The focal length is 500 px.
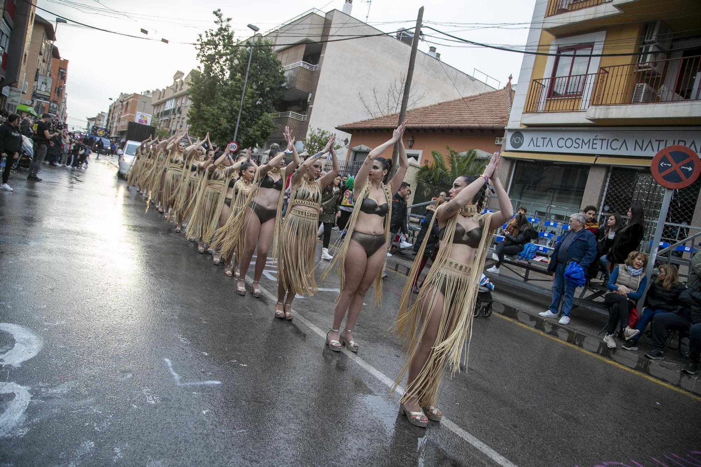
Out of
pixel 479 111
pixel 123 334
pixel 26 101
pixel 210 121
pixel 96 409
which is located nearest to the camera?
pixel 96 409

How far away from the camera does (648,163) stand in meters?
12.6

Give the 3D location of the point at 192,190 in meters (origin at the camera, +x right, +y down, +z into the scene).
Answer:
(-3.10, -0.85, 9.88)

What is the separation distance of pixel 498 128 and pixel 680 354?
41.2ft

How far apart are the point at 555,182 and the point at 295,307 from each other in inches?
457

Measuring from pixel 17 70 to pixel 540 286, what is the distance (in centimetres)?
3504

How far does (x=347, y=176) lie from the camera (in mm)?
18016

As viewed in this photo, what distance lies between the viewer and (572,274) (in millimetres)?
7742

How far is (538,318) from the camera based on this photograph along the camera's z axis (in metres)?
7.98

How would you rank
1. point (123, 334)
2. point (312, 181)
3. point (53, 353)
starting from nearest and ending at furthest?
point (53, 353) → point (123, 334) → point (312, 181)

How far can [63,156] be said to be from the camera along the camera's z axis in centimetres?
2469

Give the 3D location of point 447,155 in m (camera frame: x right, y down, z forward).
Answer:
(3.89, -3.17, 20.27)

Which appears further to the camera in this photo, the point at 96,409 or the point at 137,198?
the point at 137,198

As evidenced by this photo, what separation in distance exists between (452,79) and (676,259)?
27800 mm

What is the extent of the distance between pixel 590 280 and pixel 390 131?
16.7 metres

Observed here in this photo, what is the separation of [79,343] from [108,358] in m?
0.33

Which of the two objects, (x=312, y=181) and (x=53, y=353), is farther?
(x=312, y=181)

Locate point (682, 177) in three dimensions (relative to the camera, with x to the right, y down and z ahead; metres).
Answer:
(4.73, -0.80, 7.16)

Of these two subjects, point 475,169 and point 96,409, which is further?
point 475,169

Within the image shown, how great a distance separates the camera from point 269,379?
12.3 ft

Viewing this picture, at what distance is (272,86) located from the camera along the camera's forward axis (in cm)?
3300

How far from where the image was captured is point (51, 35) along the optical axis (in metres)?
52.5

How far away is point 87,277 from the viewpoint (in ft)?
18.2
